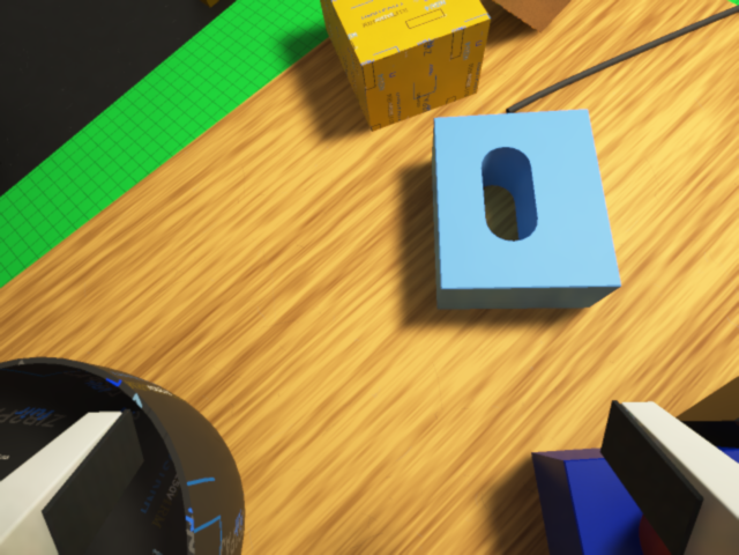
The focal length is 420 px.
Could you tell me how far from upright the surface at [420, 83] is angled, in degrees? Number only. 0
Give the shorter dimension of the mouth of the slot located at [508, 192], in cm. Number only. 2.4
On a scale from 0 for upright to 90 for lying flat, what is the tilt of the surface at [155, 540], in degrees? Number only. 90
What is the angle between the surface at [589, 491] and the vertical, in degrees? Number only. 90
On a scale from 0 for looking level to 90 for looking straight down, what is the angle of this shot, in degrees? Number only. 70
